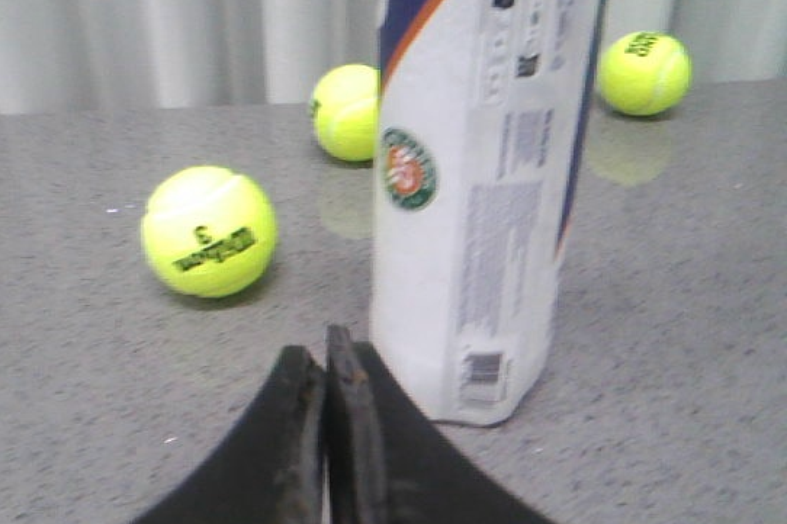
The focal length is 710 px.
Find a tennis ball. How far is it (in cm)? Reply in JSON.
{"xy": [208, 224], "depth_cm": 34.2}
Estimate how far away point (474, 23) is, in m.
0.207
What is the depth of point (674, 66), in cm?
54.8
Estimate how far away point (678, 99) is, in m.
0.568
